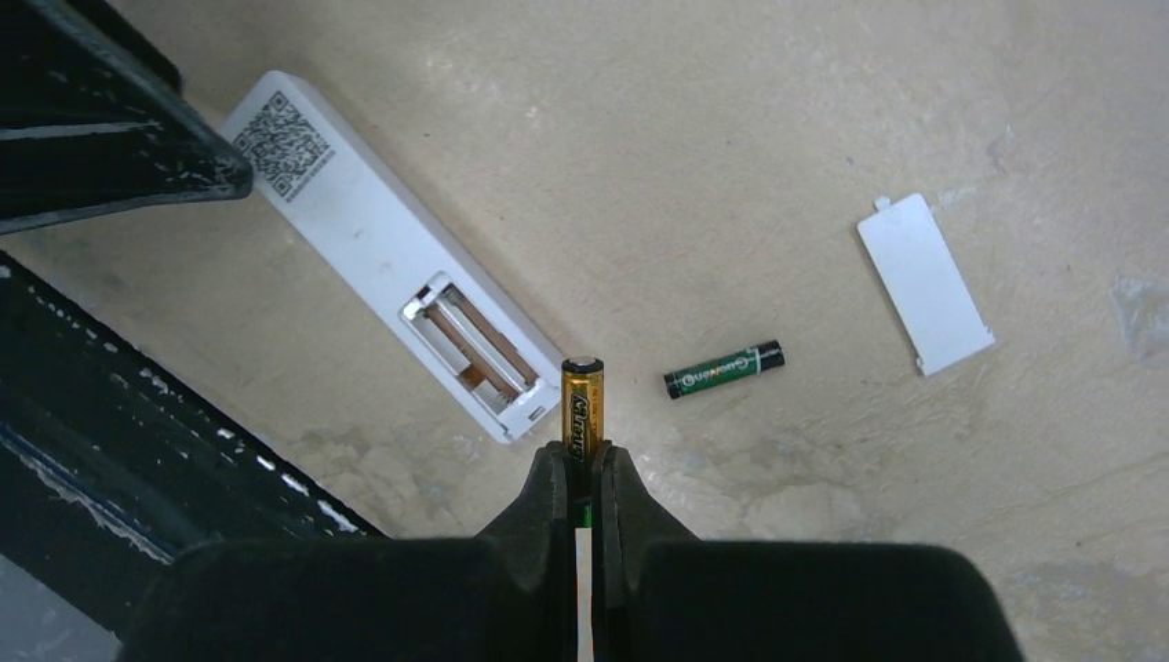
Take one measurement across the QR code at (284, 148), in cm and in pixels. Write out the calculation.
Physical span: about 2.8 cm
Edge pixels: (255, 116), (311, 177)
Span in pixels = sqrt((311 - 255)^2 + (177 - 116)^2) = 83 px
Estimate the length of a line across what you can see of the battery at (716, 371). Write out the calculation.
Physical span: about 4.4 cm
Edge pixels: (666, 388), (782, 351)
Span in pixels = sqrt((782 - 666)^2 + (388 - 351)^2) = 122 px
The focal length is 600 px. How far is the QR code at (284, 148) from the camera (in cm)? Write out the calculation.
Depth = focal length * physical span / span in pixels = 600 * 2.8 / 83 = 20.2 cm
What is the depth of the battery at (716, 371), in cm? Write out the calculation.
Depth = focal length * physical span / span in pixels = 600 * 4.4 / 122 = 21.6 cm
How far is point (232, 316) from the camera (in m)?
0.236
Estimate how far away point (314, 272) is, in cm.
23.0
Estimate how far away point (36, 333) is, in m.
0.242
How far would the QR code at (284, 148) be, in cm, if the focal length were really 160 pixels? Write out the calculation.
Depth = focal length * physical span / span in pixels = 160 * 2.8 / 83 = 5.4 cm
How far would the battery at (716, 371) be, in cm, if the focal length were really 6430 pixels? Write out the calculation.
Depth = focal length * physical span / span in pixels = 6430 * 4.4 / 122 = 231.9 cm
